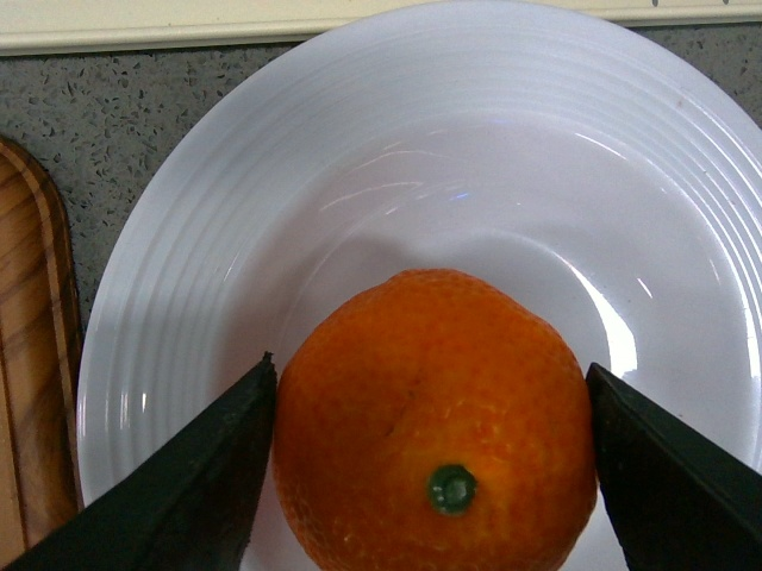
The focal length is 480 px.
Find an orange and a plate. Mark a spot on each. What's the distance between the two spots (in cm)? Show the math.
Orange: pixel (435, 422), depth ≈ 7.8 cm
Plate: pixel (475, 179), depth ≈ 14.1 cm
Offset across the image ≈ 5.8 cm
Depth offset = 14.1 - 7.8 = 6.3 cm
Distance = √(offset across the image² + depth offset²) = √(5.8² + 6.3²) = 8.6 cm
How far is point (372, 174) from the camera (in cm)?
13.0
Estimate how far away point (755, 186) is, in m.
0.138
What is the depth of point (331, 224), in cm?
13.0
